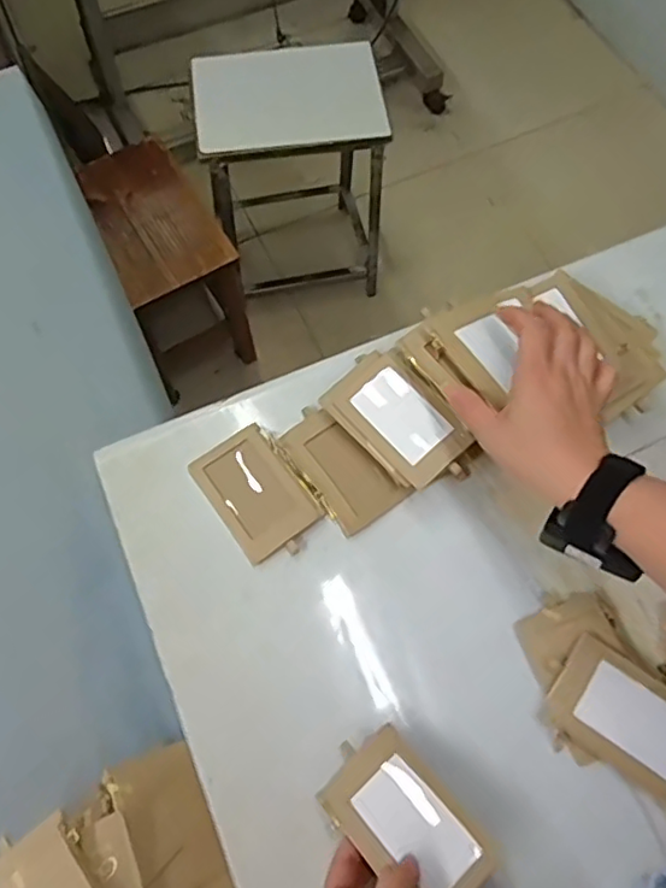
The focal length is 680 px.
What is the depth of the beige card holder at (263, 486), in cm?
59.8
